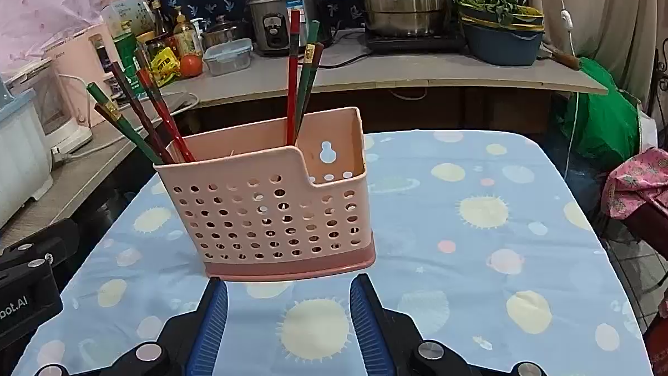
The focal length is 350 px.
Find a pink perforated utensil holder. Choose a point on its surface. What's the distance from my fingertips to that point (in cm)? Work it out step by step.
Where the fingertips would meet: at (291, 296), depth: about 12.9 cm
Pink perforated utensil holder: at (266, 210), depth: about 30.3 cm
Forward = object depth - fingertip depth = 30.3 - 12.9 = 17.4 cm
Right of the fingertips: about -2.1 cm
Down from the fingertips: about -2.9 cm
Distance = sqrt(forward^2 + right^2 + down^2) = sqrt(17.4^2 + (-2.1)^2 + (-2.9)^2) = 17.8 cm
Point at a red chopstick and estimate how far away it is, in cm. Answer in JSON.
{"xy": [293, 19], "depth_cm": 24.9}
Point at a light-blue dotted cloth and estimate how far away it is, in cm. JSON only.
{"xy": [487, 250], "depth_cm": 31.1}
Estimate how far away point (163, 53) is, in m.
1.05
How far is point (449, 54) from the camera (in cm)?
79.2
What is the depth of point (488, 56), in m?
0.70
